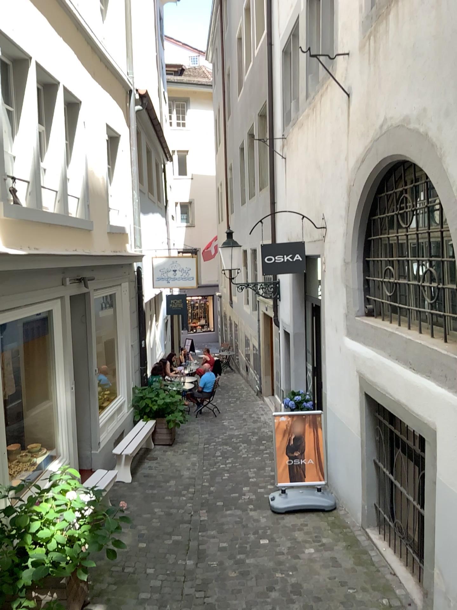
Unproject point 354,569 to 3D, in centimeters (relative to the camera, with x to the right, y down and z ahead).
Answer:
(116, 247, 473)

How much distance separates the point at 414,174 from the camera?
4.19 meters

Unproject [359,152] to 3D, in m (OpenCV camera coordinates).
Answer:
(1.21, -1.40, 4.73)

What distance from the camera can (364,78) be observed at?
461cm

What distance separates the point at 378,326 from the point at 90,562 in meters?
3.20

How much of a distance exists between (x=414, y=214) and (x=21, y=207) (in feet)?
11.7

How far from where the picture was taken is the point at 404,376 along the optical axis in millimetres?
4180

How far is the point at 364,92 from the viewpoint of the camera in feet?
15.1

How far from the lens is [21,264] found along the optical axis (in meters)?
4.53

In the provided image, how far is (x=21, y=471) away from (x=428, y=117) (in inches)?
179

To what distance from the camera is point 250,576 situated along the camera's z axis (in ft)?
15.0

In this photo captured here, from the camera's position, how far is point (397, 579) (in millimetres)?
4500

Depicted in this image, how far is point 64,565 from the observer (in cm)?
385

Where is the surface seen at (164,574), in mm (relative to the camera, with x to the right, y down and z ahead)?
(-594, 2465, 4637)

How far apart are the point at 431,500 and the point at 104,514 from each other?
2.59m

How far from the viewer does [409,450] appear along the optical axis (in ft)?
13.9

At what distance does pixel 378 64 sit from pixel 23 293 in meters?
3.80
